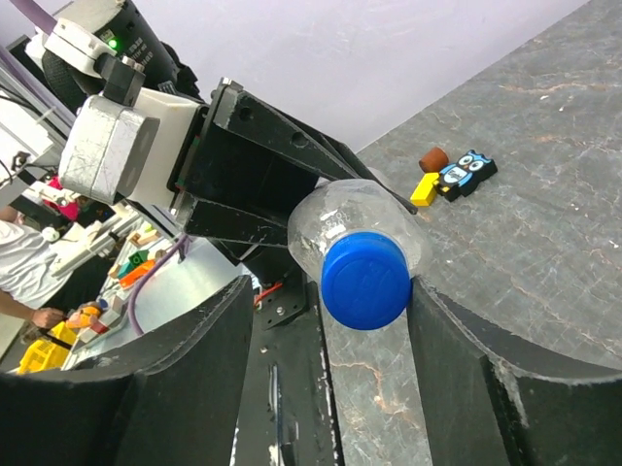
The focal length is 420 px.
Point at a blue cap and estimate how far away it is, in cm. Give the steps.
Position in the image: (365, 279)
Edge pixels: (366, 232), (366, 329)
Size in pixels = 329 - 232 = 97 px
Real size ~ 3.2 cm
Distance from the camera = focal length * real size / size in pixels = 420 * 3.2 / 97 = 13.9 cm
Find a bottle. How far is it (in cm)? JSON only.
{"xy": [358, 240], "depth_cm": 14.1}
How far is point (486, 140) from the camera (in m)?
0.565
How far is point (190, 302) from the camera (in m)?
0.717
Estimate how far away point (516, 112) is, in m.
0.571
